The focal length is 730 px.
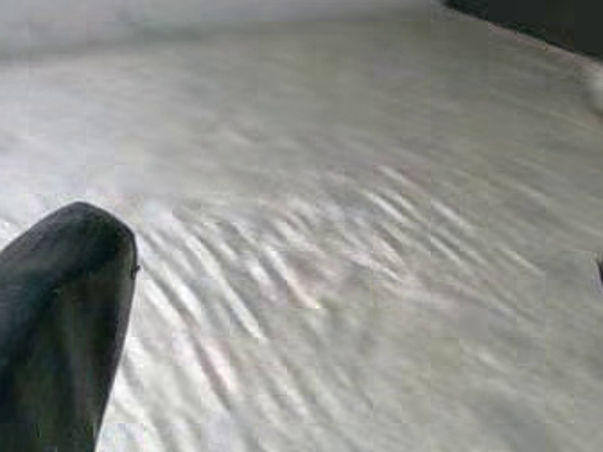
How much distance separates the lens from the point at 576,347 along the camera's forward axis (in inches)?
29.03

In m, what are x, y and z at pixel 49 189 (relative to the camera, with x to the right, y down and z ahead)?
(-0.348, -0.051, 1.018)

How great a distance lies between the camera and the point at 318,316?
30.57 inches

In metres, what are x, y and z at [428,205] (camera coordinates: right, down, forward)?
(0.172, -0.028, 0.991)

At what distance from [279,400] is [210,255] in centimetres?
25.9

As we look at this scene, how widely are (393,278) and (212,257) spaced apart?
21.6 cm

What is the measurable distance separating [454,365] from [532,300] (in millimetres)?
149

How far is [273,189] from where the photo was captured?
3.374 feet

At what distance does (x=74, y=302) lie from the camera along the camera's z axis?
0.264ft

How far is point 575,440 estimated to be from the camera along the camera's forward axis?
0.633m

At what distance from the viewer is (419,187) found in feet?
3.391

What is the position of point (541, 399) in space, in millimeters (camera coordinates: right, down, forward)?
(222, 160, 675)

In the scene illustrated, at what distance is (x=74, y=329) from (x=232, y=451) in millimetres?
568

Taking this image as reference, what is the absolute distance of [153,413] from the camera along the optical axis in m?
0.654

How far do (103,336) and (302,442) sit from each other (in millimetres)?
562

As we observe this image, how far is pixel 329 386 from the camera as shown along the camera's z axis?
0.685 m

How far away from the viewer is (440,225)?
94.3 centimetres
